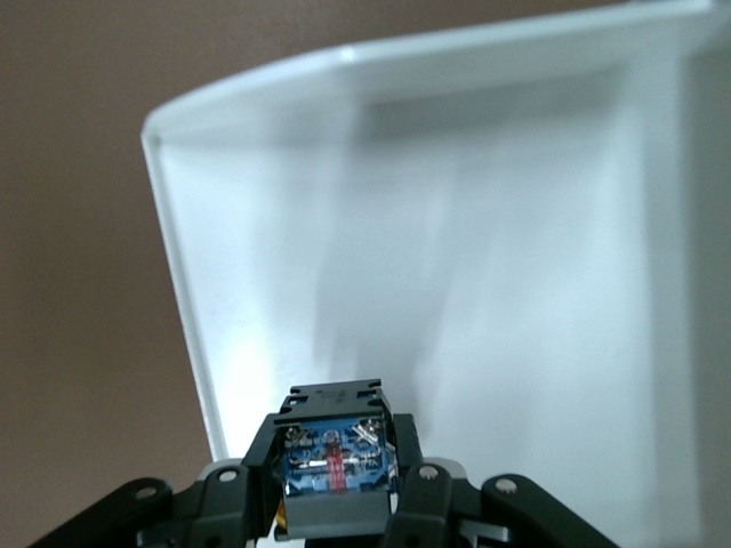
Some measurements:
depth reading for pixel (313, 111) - 192 mm
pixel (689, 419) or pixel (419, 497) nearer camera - Pixel (419, 497)
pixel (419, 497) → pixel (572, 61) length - 190 mm
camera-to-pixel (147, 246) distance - 334 mm
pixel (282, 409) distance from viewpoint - 146 mm
